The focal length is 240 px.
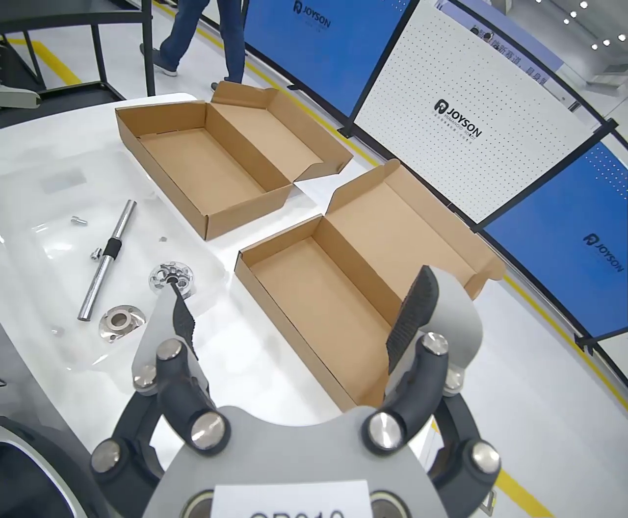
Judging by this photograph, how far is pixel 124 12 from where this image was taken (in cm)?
62.4

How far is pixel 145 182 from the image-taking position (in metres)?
0.43

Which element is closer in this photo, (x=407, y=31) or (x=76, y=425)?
(x=76, y=425)

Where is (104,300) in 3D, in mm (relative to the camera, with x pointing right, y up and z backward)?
(-284, -67, -314)

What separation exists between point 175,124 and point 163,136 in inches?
1.56

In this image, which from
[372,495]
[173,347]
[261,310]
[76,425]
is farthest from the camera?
[261,310]

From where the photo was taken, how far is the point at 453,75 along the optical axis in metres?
0.84

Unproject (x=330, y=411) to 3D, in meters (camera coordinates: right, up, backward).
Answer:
(0.032, -0.228, -0.330)

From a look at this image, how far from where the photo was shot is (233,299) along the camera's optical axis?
0.37 m

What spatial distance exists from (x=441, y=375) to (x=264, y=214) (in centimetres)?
45.9

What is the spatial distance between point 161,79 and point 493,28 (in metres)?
2.08

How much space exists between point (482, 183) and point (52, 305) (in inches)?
51.89

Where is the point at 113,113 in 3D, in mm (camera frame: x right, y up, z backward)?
(-436, 311, -491)

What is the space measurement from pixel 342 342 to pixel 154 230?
1.232 feet

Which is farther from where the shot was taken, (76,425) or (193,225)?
(193,225)

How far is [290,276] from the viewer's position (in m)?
0.43

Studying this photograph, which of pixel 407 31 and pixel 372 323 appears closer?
pixel 372 323

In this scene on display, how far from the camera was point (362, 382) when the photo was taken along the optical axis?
0.38m

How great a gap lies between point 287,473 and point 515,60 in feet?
4.03

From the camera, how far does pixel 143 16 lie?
2.189 feet

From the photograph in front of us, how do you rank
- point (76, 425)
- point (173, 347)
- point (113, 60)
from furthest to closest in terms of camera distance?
1. point (113, 60)
2. point (76, 425)
3. point (173, 347)

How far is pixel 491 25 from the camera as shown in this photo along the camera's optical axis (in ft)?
2.35

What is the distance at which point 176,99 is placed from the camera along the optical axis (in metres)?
0.59
